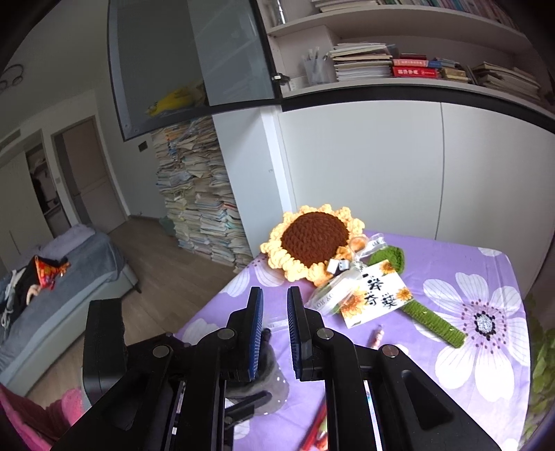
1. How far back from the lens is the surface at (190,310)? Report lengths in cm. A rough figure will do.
110 cm
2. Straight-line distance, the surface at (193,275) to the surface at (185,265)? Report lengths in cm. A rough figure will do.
18 cm
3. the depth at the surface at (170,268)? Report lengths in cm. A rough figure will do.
151 cm
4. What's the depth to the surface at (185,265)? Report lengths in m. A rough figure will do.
1.51 m
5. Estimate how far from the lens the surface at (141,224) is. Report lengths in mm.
2645 mm
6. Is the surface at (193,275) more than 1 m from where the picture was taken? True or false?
true
